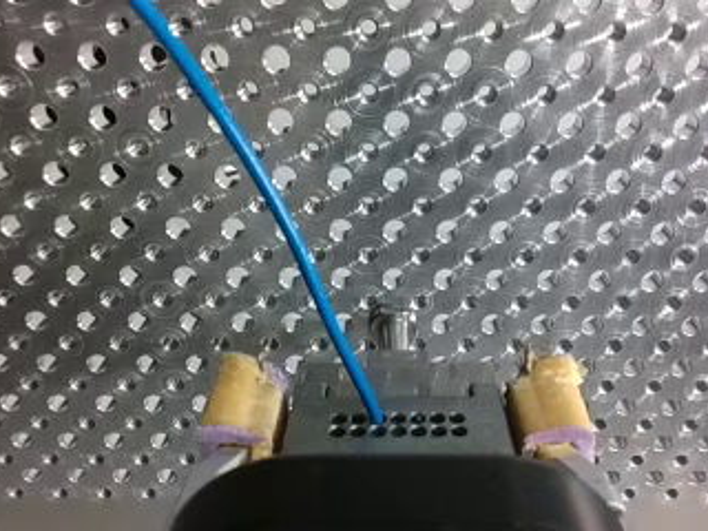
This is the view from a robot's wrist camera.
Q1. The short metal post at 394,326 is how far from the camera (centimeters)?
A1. 25.7 centimeters

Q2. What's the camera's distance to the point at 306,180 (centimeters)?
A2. 24.3 centimeters

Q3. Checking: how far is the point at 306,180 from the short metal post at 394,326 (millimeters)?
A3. 65 millimeters

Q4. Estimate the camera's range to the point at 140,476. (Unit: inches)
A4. 11.9 inches

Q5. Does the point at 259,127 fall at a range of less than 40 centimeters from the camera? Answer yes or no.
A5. yes

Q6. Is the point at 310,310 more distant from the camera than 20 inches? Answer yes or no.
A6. no

